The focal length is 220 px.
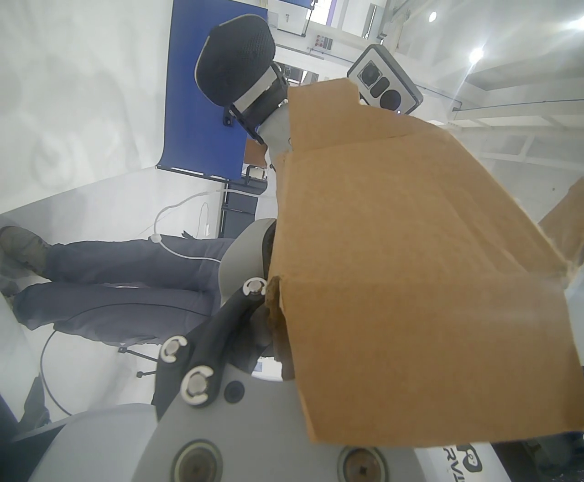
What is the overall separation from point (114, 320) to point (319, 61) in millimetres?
6392

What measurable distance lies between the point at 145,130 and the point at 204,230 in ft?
11.35

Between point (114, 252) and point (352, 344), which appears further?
point (114, 252)

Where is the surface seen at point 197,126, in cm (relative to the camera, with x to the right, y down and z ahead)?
(-21.2, -28.1, 52.8)

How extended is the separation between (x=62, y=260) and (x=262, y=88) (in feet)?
3.59

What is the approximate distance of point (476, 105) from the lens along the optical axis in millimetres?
4282

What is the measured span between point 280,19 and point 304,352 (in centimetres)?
662.0

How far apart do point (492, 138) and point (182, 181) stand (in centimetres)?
571.4

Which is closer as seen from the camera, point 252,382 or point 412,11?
point 252,382

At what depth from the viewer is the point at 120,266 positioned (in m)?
0.84

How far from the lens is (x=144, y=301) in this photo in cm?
74.4

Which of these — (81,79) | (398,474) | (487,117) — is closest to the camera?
(398,474)

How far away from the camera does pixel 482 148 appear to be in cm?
423.2

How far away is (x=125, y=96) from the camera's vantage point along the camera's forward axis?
1.104 ft

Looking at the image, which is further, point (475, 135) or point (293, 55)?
point (293, 55)

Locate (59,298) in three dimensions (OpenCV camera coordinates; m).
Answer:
(-0.781, 0.202, 0.708)

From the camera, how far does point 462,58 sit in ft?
12.93

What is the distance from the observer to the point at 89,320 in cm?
68.8

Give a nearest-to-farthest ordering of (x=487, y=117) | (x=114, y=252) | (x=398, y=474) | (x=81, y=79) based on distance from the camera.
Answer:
(x=398, y=474), (x=81, y=79), (x=114, y=252), (x=487, y=117)

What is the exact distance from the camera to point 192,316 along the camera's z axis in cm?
73.6

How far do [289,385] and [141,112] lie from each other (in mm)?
504

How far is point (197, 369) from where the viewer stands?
0.206 feet

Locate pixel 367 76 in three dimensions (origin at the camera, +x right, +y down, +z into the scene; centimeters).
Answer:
(7.5, -14.8, 19.1)
